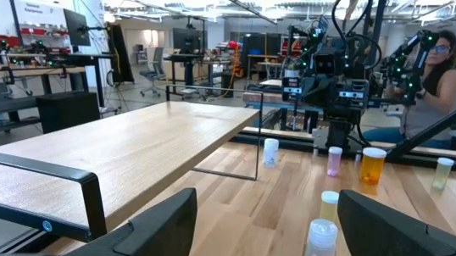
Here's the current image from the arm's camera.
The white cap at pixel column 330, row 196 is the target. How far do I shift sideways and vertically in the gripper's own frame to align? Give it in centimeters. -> Right by 10.5 centimeters, down by 13.3 centimeters.
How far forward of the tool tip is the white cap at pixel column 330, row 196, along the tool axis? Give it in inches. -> ~9.8 inches.
